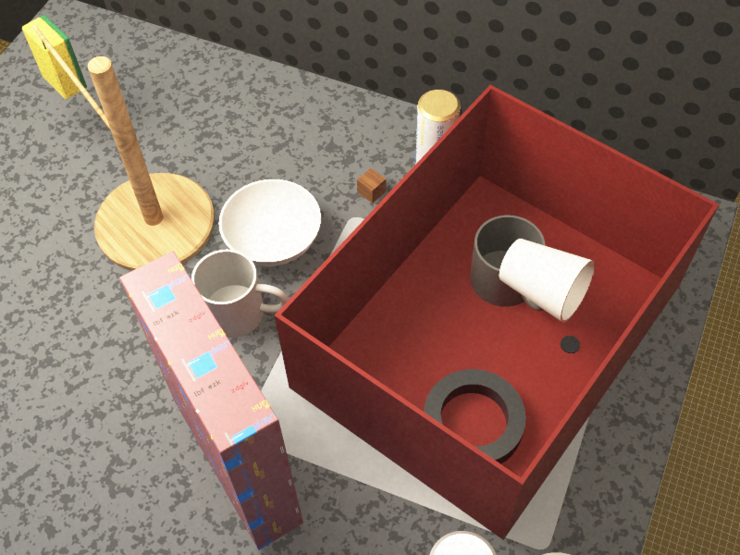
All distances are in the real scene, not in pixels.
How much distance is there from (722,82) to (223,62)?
2.302ft

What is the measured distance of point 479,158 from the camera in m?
1.239

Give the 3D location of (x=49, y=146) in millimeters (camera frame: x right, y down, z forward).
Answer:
(-447, -183, 1323)

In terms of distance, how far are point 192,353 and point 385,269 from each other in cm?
38.2

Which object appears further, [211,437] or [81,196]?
[81,196]

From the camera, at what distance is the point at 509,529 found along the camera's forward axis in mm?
1006

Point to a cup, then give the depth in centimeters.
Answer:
(548, 277), 102.7 centimeters

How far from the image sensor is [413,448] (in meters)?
0.992

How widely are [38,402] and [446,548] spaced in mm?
523

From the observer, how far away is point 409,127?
1.331 m

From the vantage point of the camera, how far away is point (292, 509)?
3.211 feet

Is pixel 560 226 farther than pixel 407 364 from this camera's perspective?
Yes

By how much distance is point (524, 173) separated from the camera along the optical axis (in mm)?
1212

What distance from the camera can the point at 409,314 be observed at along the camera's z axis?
1.164 meters

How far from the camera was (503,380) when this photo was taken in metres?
1.088

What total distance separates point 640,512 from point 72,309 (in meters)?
0.714

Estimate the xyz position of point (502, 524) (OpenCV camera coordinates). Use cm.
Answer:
(13.8, 25.7, 98.4)

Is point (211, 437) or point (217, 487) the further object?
point (217, 487)
